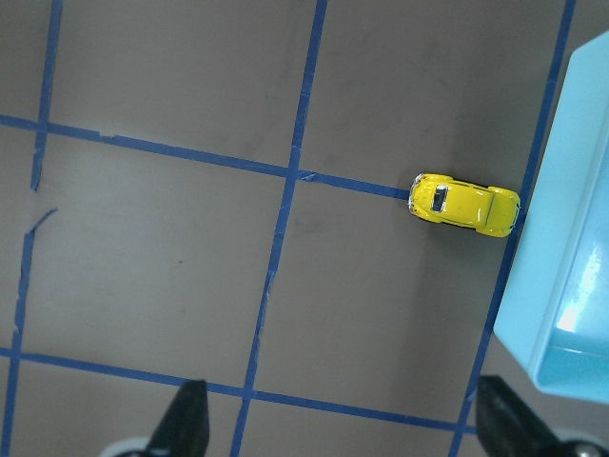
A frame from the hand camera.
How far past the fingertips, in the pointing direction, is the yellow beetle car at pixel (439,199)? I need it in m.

approx. 0.267 m

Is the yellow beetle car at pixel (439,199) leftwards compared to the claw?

nope

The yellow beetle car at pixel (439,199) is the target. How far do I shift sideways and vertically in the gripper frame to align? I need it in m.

right: 0.113 m, then up: 0.056 m

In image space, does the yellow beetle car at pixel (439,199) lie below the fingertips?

nope

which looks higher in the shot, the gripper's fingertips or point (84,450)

the gripper's fingertips

